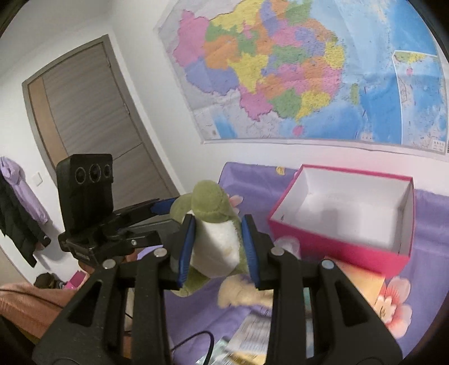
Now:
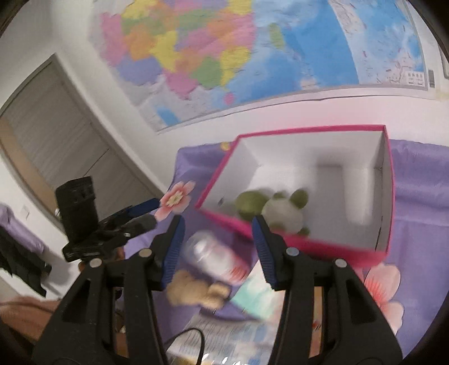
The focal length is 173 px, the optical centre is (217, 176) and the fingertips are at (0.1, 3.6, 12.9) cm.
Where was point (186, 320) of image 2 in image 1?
[240, 319]
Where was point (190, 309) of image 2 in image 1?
[246, 309]
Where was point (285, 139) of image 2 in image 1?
[340, 175]
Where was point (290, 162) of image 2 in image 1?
[338, 195]
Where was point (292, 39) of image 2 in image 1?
[365, 100]
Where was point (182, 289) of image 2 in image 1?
[239, 291]
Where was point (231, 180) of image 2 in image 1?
[292, 200]
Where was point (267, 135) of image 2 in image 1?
[326, 170]
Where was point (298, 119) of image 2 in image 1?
[350, 162]
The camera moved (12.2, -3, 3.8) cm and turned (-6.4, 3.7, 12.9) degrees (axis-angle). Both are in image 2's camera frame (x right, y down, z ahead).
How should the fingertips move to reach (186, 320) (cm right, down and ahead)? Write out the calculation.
Same point in image 1: (240, 319)
Lens distortion: too large to triangulate
Estimated depth ≈ 22.1 cm
Right of the camera ≈ -5.5 cm
Down from the camera ≈ 25.4 cm
From the fingertips = (right, down, depth) - fingertips = (-5.5, 25.4, 22.1) - (0.1, 3.6, 12.9) = (-5.6, 21.8, 9.2) cm
Would the fingertips close on that exact spot? no
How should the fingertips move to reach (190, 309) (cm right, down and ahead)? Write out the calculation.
Same point in image 1: (246, 309)
Lens distortion: too large to triangulate
Estimated depth ≈ 23.7 cm
Right of the camera ≈ -4.8 cm
Down from the camera ≈ 23.6 cm
From the fingertips = (right, down, depth) - fingertips = (-4.8, 23.6, 23.7) - (0.1, 3.6, 12.9) = (-4.9, 20.0, 10.8) cm
Would the fingertips close on that exact spot? no
